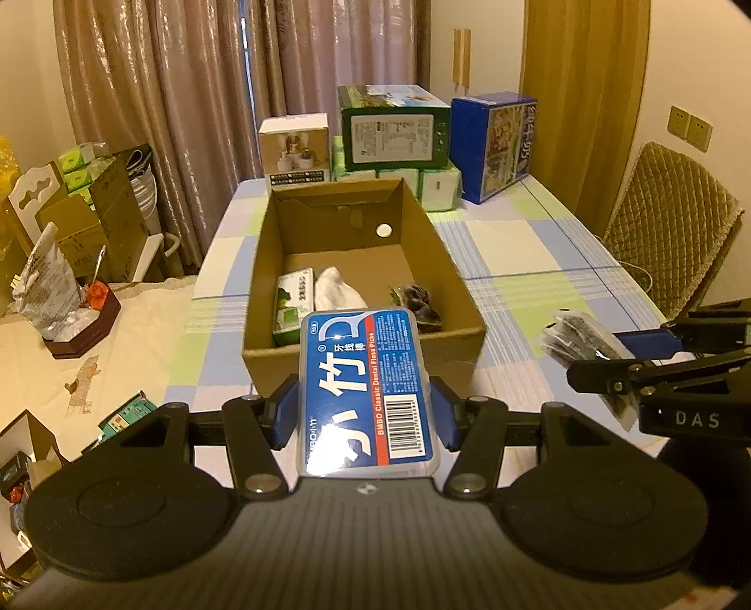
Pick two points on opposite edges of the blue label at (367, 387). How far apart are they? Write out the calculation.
Physical span ≈ 4.6 cm
Edges: (305, 396), (420, 380)
Span in pixels = √((420 - 305)² + (396 - 380)²) = 116 px
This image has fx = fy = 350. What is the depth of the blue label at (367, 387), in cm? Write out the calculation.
Distance = focal length × physical span / span in pixels = 350 × 4.6 / 116 = 13.9 cm
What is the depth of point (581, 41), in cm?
63.6
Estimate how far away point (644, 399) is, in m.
0.108
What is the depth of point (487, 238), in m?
0.637
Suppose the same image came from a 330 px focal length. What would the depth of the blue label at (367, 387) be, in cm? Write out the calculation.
Distance = focal length × physical span / span in pixels = 330 × 4.6 / 116 = 13.1 cm
